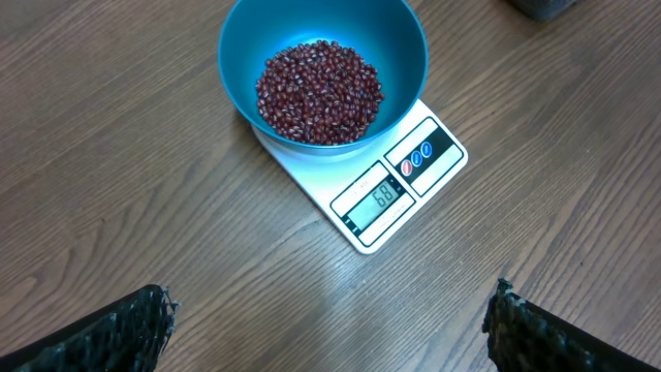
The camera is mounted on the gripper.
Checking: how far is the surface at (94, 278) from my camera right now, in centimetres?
around 31 cm
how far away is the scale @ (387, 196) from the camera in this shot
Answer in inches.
around 13 in
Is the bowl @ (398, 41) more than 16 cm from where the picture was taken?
yes
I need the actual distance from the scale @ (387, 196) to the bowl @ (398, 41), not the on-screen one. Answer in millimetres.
around 143 mm
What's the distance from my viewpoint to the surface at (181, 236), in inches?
around 13 in
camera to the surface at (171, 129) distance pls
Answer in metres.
around 0.35 m
